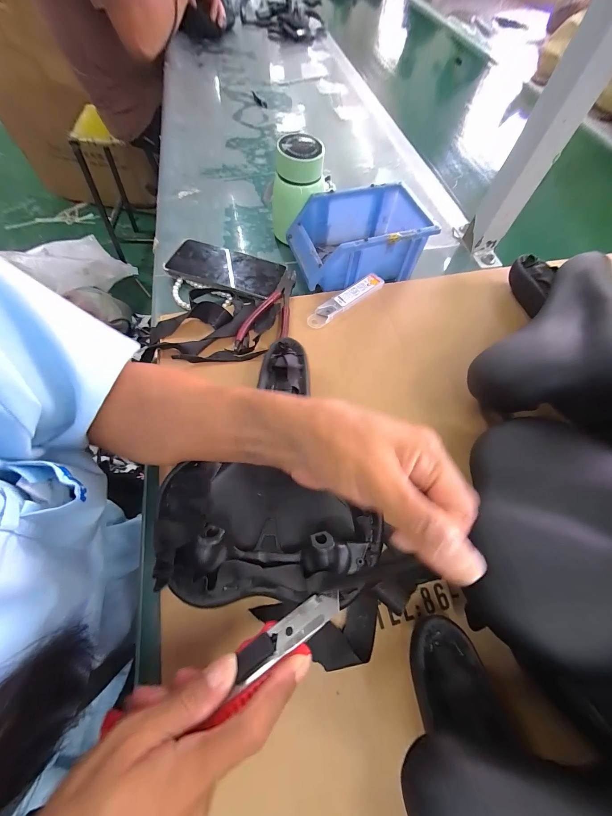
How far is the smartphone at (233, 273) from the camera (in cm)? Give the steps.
Opposite edges: (170, 256), (278, 284)
Actual size across the view: about 15.7 cm
Size in the image = sqrt((278 - 170)^2 + (284 - 256)^2) = 112 px
Focal length: about 280 px
Distance = focal length * actual size / size in the image = 280 * 15.7 / 112 = 39.2 cm
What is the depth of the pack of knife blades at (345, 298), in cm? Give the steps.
Opposite edges: (308, 325), (379, 277)
Actual size across the view: about 11.4 cm
Size in the image = sqrt((379 - 308)^2 + (325 - 277)^2) = 86 px
Distance = focal length * actual size / size in the image = 280 * 11.4 / 86 = 37.1 cm
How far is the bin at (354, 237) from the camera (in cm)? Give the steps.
Opposite edges: (290, 248), (439, 227)
Actual size across the view: about 21.4 cm
Size in the image = sqrt((439 - 290)^2 + (248 - 227)^2) = 150 px
Distance = focal length * actual size / size in the image = 280 * 21.4 / 150 = 39.9 cm
